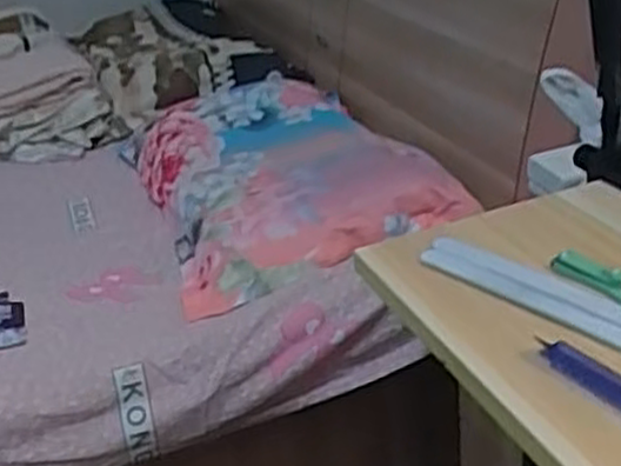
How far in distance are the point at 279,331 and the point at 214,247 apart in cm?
16.1

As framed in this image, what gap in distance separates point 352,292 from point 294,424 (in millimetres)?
186

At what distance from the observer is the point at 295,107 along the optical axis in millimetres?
1493

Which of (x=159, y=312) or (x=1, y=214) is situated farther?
(x=1, y=214)

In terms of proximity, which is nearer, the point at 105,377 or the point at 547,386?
the point at 547,386

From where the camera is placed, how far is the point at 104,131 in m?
1.689

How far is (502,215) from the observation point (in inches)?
26.46

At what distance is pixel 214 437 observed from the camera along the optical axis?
110.3cm

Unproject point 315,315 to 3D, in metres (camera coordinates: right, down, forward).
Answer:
(0.007, 0.106, 1.124)

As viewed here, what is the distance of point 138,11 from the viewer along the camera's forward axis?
79.07 inches

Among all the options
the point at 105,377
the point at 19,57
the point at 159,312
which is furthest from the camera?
the point at 19,57

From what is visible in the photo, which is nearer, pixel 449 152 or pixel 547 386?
pixel 547 386

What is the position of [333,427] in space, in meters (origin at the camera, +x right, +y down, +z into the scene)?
(0.031, 0.259, 1.178)

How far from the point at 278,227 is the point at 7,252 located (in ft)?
1.516

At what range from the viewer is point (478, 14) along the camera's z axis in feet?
4.591

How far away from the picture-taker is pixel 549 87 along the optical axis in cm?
84.9

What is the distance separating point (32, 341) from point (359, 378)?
0.421 metres

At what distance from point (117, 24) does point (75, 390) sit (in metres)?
1.212

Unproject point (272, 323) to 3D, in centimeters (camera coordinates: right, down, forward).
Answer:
(-4.9, 11.5, 112.5)

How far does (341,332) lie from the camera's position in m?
1.129

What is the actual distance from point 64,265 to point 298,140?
0.419 metres

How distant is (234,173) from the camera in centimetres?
134.5

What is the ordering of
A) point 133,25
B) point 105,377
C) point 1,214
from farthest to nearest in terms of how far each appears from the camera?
point 133,25 → point 1,214 → point 105,377
